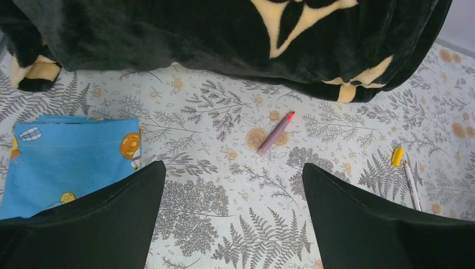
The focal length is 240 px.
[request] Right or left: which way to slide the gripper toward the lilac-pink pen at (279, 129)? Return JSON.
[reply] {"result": "right"}
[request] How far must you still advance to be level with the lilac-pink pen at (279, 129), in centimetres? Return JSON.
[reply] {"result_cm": 19.0}
